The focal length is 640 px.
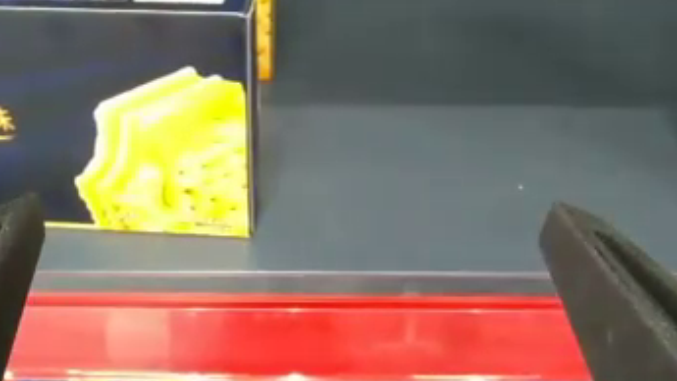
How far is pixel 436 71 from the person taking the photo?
36.3cm

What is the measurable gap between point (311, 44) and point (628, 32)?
0.604 ft

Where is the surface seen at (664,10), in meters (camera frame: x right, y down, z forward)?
(0.192, -0.105, 0.433)

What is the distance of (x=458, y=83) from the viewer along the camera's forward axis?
0.356 m

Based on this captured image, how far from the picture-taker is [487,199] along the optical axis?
29.2cm

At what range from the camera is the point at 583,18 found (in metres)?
0.417

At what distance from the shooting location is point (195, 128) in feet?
0.726

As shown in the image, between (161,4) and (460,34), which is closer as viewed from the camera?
(161,4)

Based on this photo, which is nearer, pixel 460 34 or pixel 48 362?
pixel 48 362

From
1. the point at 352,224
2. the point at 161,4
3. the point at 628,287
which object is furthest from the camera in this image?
the point at 352,224

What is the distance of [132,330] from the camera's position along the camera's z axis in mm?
238

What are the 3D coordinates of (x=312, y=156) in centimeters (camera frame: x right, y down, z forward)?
(-1.3, -1.5, 30.2)

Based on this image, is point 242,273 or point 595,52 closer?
point 242,273

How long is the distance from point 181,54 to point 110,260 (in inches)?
3.53

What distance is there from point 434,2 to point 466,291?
224mm

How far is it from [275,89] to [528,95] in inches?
5.07

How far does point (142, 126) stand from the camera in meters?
0.220

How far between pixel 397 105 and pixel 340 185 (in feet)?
0.229

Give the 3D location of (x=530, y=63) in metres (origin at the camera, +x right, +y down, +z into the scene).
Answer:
(0.101, -0.066, 0.376)

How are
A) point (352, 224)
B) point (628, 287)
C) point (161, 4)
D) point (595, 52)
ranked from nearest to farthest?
1. point (628, 287)
2. point (161, 4)
3. point (352, 224)
4. point (595, 52)

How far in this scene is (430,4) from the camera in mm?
419

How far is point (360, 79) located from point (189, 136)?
14.9 cm

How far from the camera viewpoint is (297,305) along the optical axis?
0.244 metres
